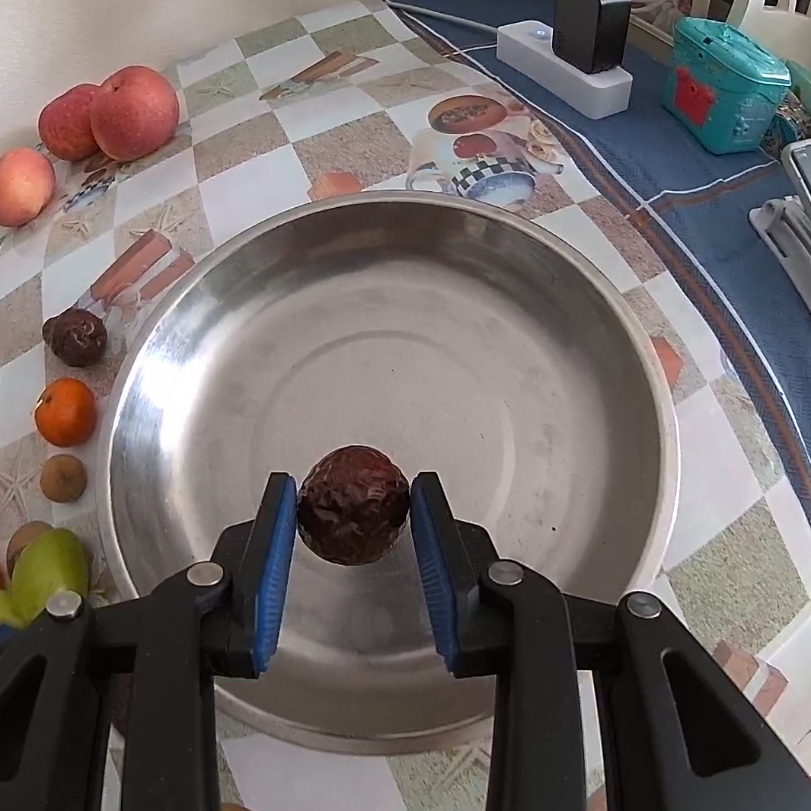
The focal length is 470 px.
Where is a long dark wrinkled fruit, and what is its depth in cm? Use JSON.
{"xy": [352, 515], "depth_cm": 11.4}
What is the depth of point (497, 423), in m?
0.19
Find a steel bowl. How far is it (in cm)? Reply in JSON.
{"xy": [428, 329], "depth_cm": 21.2}
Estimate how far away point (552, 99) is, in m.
0.28
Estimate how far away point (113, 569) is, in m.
0.15
